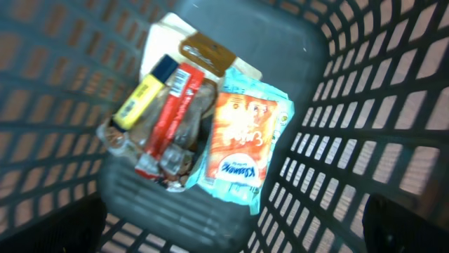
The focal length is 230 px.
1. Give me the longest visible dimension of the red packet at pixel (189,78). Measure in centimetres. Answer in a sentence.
Measured along its longest side, the red packet at pixel (189,78) is about 12.3 cm.
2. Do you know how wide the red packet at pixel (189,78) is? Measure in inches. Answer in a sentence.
The breadth of the red packet at pixel (189,78) is about 1.1 in.
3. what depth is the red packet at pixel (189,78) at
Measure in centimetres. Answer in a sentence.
In camera coordinates, the red packet at pixel (189,78) has a depth of 28.5 cm.
